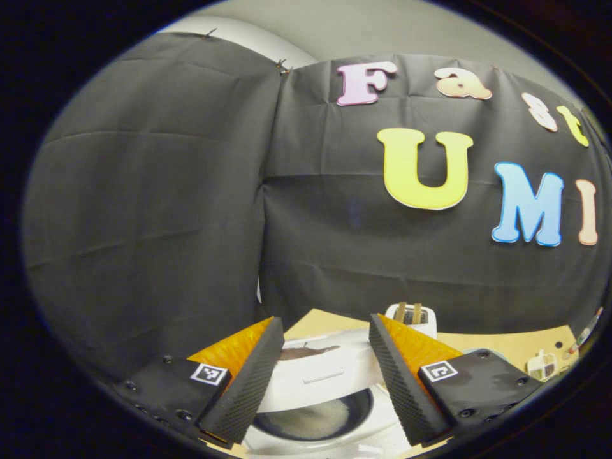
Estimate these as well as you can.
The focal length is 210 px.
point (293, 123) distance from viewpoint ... 83.2 cm.
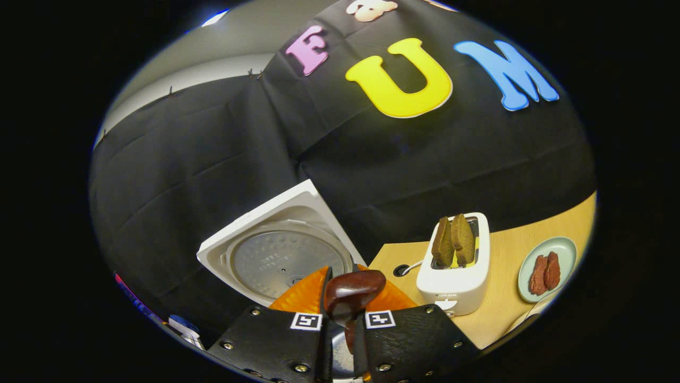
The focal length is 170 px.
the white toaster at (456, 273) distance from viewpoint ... 19.5 cm.
